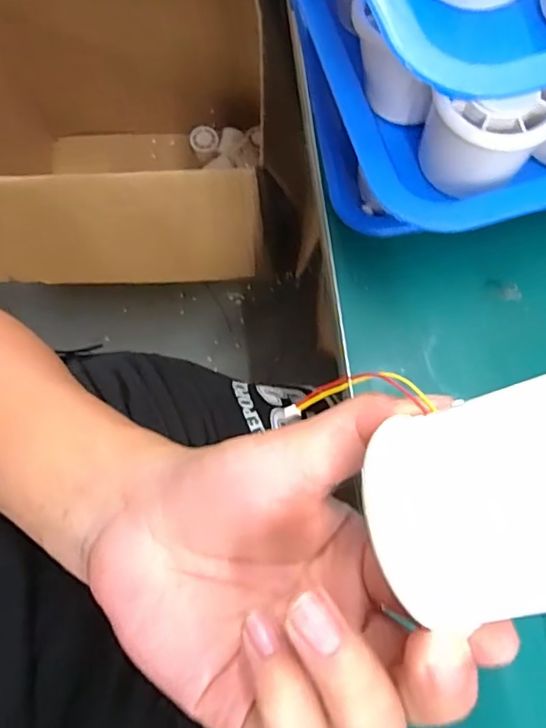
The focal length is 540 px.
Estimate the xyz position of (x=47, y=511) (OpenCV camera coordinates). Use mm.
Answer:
(-89, 57, 229)

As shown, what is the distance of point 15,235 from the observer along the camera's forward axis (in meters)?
0.754

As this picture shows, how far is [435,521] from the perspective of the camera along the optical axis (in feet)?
0.461

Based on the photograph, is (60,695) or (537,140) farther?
(60,695)

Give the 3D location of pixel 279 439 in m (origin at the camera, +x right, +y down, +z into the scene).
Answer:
(0.003, 0.024, 0.185)

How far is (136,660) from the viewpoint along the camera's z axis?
187 millimetres

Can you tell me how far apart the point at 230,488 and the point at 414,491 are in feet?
0.209

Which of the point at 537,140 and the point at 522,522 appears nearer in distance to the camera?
the point at 522,522

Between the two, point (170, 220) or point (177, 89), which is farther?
point (177, 89)

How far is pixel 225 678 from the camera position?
0.179 metres

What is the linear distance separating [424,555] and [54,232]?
2.394 ft

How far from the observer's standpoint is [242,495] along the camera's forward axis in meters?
0.180

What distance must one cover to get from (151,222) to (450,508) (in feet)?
2.180

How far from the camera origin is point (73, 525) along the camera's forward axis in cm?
21.8

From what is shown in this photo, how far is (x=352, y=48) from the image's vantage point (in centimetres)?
29.6

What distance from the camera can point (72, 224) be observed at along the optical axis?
0.738 m

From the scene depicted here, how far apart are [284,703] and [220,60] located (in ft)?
3.371

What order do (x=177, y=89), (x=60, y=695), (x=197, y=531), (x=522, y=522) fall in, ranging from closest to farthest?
1. (x=522, y=522)
2. (x=197, y=531)
3. (x=60, y=695)
4. (x=177, y=89)

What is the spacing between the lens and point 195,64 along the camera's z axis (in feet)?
3.155

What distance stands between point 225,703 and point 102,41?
3.415 feet

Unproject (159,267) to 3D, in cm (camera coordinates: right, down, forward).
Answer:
(-16.0, -14.2, 77.6)

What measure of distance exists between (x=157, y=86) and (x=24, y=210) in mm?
453

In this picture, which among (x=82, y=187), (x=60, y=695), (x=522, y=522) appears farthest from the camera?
(x=82, y=187)
